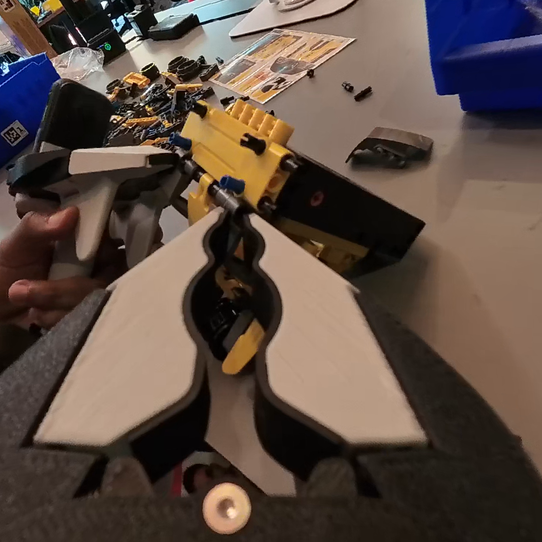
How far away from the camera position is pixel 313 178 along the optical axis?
0.155 metres

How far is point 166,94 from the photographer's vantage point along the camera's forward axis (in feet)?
1.831

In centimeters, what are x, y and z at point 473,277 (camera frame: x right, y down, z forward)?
(9.9, 0.2, 21.1)

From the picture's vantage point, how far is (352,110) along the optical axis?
1.164 ft

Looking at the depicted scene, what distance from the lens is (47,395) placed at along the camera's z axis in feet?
0.225

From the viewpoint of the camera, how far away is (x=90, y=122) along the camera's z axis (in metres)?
0.294

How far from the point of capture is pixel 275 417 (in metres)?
0.072

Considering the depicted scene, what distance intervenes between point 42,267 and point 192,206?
12.9 centimetres

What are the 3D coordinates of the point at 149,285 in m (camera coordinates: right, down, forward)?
(-0.030, 0.003, 0.096)

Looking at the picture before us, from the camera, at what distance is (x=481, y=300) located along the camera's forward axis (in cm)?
20.1

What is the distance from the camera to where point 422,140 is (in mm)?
279

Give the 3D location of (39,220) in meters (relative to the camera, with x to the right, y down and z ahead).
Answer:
(-0.131, -0.029, 0.213)

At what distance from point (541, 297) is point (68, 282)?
249mm

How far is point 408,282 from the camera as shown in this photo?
0.223 meters
